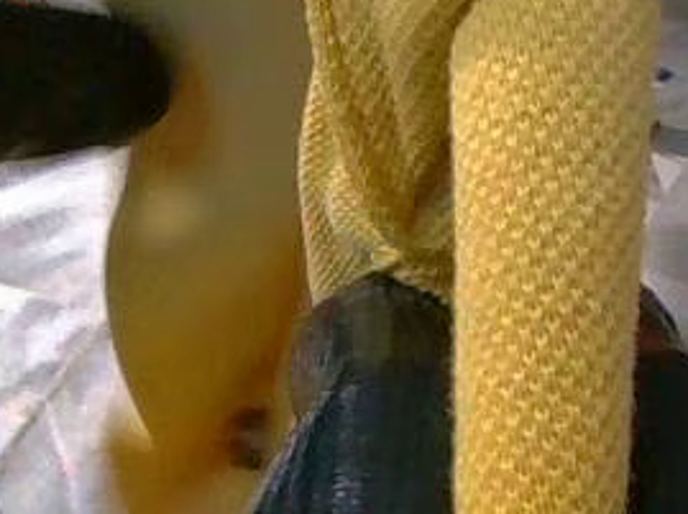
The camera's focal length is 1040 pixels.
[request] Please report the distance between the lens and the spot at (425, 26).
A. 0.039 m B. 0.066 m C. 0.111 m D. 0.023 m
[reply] B.
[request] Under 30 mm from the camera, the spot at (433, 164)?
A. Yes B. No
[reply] B.
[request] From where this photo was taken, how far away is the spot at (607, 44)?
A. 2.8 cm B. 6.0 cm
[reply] B.
